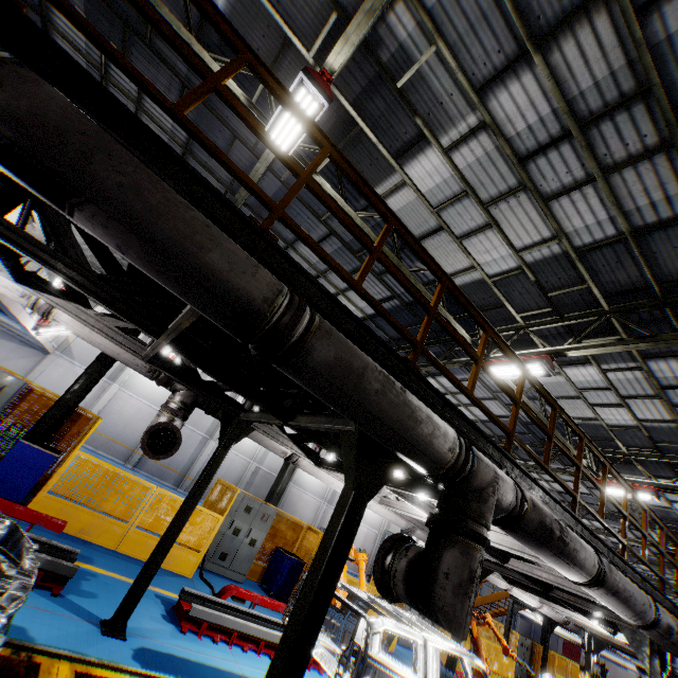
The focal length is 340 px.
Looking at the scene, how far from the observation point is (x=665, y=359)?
27.3 ft

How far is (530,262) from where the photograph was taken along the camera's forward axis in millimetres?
7746

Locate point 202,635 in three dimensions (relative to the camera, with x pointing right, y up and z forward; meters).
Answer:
(-2.45, -5.34, 6.11)

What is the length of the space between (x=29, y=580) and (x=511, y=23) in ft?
28.5

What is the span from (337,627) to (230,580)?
5.96 metres

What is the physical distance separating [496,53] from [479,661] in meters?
9.43

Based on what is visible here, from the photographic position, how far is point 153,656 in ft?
15.8

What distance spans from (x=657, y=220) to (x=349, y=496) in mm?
7206

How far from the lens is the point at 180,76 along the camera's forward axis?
7.67 m

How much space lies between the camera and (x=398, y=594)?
307 cm

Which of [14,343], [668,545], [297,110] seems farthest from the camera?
[14,343]

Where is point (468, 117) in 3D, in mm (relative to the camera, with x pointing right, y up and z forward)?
(2274, 3890, 5941)

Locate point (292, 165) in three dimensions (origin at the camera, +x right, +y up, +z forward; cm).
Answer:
(-42, 157, 307)

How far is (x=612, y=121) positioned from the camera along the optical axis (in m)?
5.17

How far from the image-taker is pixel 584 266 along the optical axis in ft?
23.7

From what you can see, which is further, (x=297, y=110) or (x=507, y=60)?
(x=507, y=60)

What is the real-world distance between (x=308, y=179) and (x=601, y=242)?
6.53 metres

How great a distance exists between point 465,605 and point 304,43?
27.4 feet

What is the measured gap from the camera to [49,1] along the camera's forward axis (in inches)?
86.5

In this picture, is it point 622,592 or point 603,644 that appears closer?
point 622,592

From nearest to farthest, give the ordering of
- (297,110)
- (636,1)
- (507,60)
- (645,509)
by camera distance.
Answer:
(297,110), (636,1), (507,60), (645,509)

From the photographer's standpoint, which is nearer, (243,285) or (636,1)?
(243,285)

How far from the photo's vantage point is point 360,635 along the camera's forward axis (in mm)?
4156
